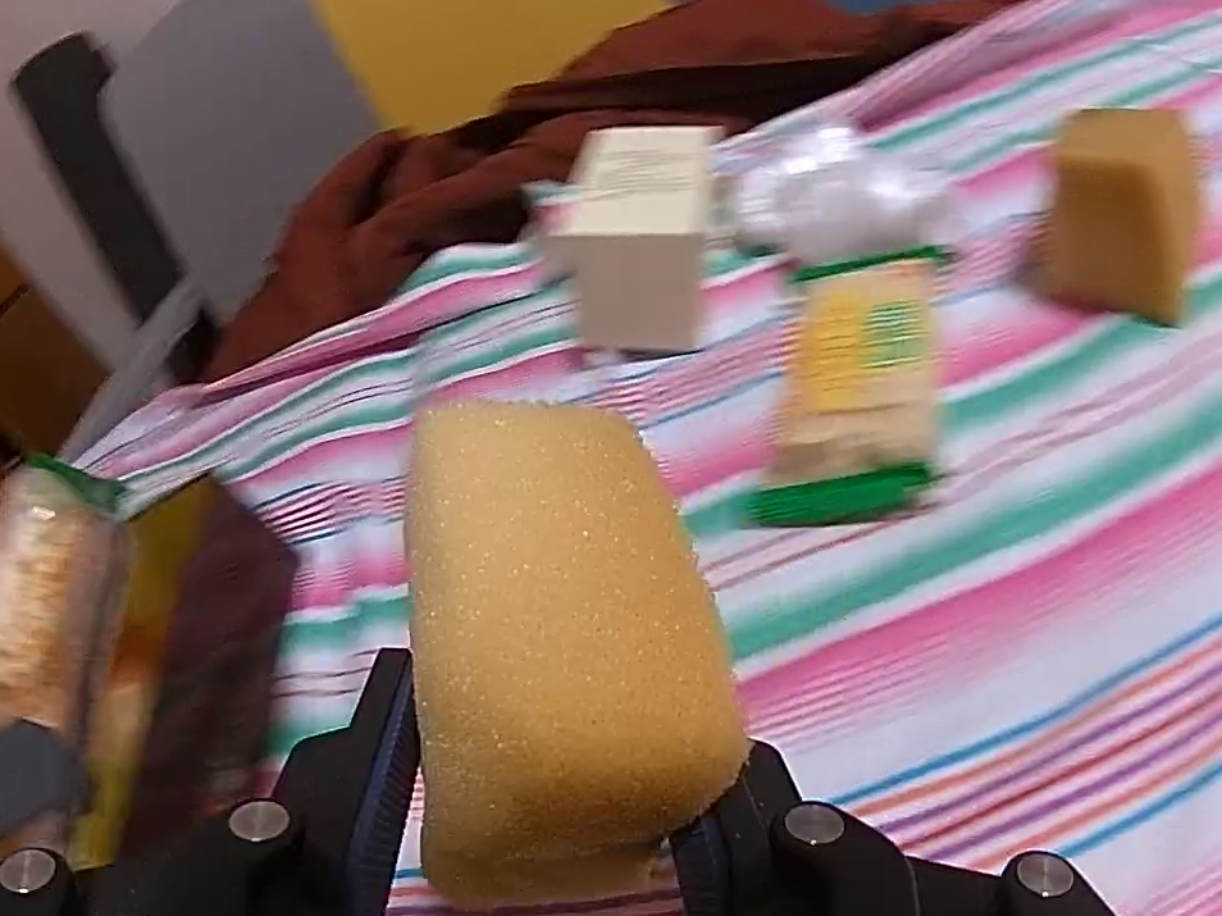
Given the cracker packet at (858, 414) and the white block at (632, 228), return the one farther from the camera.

white block

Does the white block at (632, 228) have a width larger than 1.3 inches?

Yep.

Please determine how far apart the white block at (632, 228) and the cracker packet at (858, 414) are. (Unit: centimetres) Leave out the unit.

10.5

